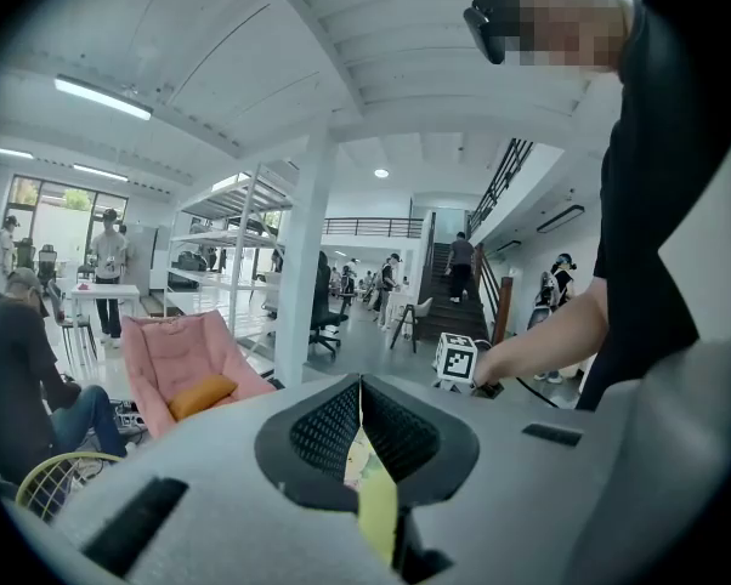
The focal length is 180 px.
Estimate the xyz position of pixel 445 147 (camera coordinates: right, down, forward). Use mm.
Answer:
(2928, -5199, 5230)

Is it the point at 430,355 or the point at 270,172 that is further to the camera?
the point at 270,172

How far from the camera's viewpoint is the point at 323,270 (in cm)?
181.0

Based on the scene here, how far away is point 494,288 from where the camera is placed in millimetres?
3457

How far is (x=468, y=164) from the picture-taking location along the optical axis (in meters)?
5.816

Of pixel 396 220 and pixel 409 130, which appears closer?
pixel 409 130

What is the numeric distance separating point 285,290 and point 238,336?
0.571 metres

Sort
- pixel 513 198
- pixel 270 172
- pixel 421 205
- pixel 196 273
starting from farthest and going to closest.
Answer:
pixel 421 205 → pixel 270 172 → pixel 513 198 → pixel 196 273

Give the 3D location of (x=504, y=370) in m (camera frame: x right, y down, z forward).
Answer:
(0.266, 0.152, 0.291)

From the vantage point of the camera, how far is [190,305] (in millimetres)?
1733

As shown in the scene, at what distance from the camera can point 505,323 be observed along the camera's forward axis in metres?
2.638

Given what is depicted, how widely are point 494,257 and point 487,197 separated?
222.4 cm

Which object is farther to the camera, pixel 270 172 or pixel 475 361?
pixel 270 172

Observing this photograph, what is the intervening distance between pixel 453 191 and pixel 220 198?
25.113 feet

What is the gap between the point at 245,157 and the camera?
188.7 cm

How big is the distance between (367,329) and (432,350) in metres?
1.291

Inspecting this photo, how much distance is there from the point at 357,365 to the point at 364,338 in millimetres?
1024

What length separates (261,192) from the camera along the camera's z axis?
4.634 feet

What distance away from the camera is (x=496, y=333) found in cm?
271.3

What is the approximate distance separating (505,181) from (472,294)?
9.090ft

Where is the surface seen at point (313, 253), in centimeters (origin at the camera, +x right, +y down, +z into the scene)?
(-48.0, -36.7, 163.4)

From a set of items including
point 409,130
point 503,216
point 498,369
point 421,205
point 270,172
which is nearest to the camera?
point 498,369

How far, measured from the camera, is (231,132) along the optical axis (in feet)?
5.155
